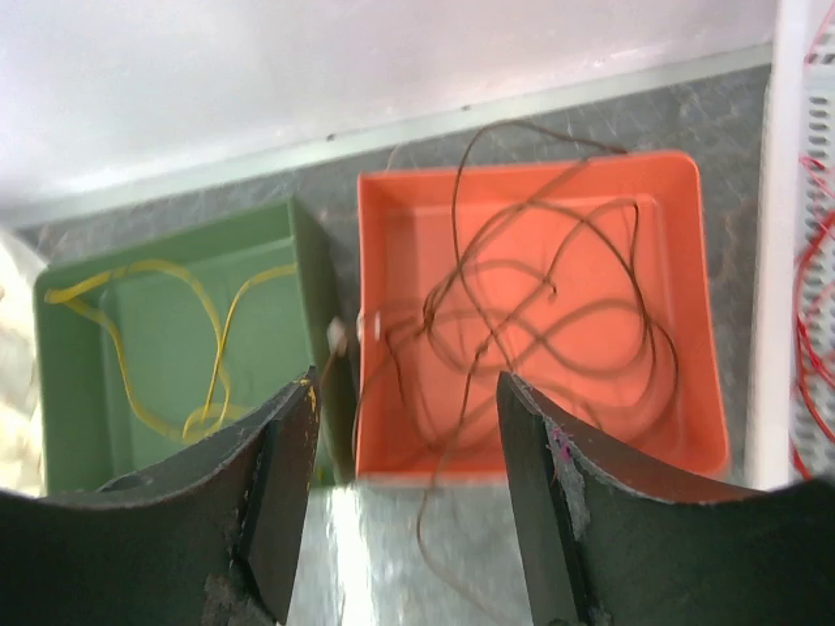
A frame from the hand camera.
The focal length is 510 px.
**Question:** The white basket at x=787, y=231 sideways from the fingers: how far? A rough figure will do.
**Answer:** Compared with the fingertips, the white basket at x=787, y=231 sits off to the side by 17 centimetres to the right.

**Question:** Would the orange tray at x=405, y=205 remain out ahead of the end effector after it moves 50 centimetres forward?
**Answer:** nope

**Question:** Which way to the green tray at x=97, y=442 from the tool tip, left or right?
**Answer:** Aligning the TCP with the green tray at x=97, y=442 requires a shift to the left.

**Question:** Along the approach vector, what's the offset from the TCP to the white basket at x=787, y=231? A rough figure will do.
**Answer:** The forward distance from the fingertips along the tool axis to the white basket at x=787, y=231 is 10 centimetres.

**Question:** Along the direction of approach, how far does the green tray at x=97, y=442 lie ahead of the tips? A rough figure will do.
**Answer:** Ignoring sideways offset, the green tray at x=97, y=442 is ahead of the fingertips along the gripper's pointing direction by 9 centimetres.

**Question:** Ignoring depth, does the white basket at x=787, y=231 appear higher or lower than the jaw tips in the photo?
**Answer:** The white basket at x=787, y=231 is higher in the photo.

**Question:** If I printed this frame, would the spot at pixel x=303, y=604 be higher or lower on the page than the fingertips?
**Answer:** The spot at pixel x=303, y=604 is lower in the frame.

